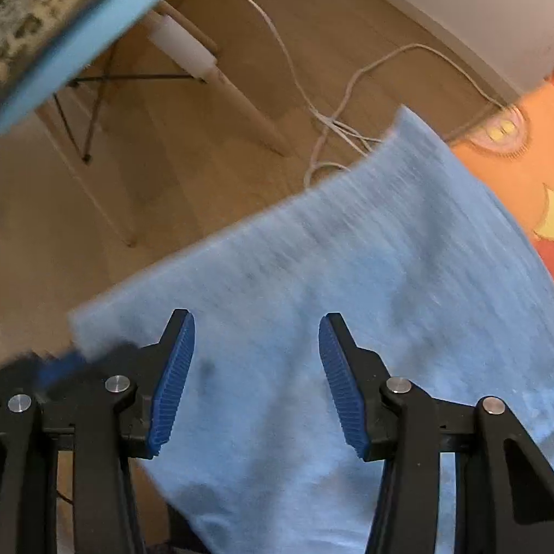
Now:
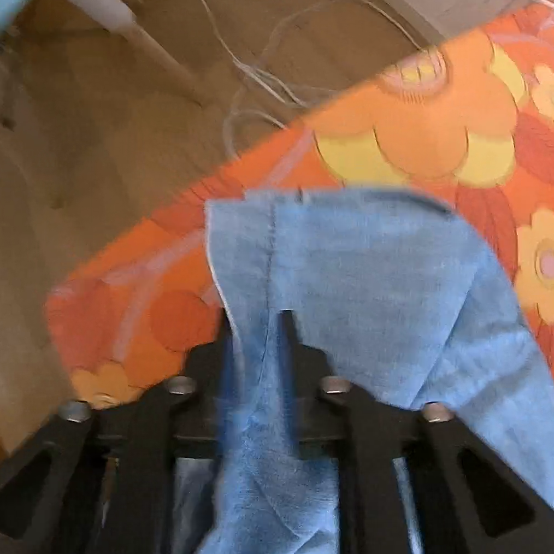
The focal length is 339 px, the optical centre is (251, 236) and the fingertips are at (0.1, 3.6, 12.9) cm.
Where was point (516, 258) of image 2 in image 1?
out of view
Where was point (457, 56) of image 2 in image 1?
[533, 112]
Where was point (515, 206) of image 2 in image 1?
out of view
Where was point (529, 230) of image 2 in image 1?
out of view
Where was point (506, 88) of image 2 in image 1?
out of view
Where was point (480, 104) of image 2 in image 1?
out of view
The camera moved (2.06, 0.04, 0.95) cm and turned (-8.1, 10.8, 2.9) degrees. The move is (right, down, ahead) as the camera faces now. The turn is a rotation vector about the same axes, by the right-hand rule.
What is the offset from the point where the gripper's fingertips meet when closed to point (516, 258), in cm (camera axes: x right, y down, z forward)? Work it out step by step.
Match in image 1: out of view, so can't triangulate
Estimated depth: about 13.5 cm
Right of the camera: about 13.7 cm
Down from the camera: about 1.1 cm
Offset = (right, down, depth) - fingertips = (13.7, 1.1, 13.5) - (0.1, 3.6, 12.9) = (13.6, -2.5, 0.6) cm
Between the fingers? no
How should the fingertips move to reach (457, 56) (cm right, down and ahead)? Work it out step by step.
Match in image 1: (533, 112)
Lens distortion: too large to triangulate
Estimated depth: about 15.9 cm
Right of the camera: about 12.8 cm
Down from the camera: about -11.2 cm
Offset = (right, down, depth) - fingertips = (12.8, -11.2, 15.9) - (0.1, 3.6, 12.9) = (12.7, -14.8, 3.0) cm
Between the fingers? no
